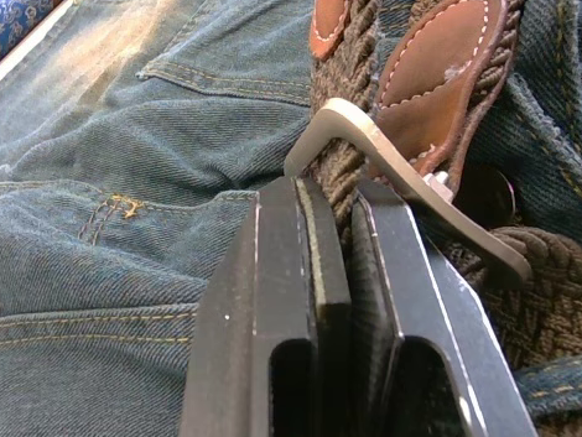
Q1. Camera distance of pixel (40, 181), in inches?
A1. 9.7

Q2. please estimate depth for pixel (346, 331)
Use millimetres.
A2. 64

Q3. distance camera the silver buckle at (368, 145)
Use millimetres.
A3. 79

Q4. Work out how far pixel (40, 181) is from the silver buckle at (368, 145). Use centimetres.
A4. 22.0

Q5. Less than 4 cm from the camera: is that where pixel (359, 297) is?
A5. No.

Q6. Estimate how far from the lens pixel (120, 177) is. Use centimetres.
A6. 21.6

